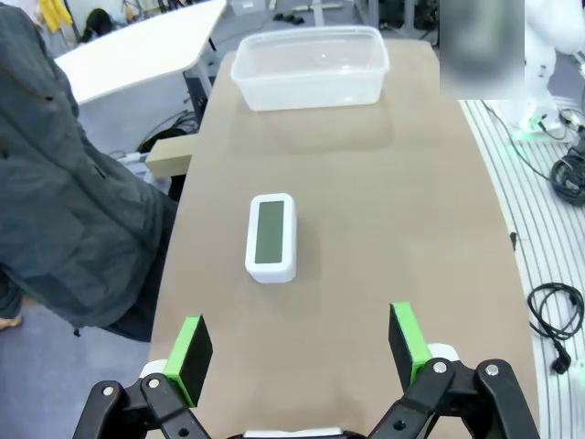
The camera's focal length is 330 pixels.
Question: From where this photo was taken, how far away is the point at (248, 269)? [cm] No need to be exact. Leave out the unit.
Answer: 47

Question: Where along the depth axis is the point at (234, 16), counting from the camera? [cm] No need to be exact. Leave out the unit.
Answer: 310

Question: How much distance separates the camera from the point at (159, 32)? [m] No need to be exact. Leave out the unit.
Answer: 1.11

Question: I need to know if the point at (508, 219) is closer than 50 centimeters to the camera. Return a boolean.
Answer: False

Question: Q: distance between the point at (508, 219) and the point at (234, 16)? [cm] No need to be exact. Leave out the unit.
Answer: 354

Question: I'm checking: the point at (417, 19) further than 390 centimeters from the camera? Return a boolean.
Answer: False

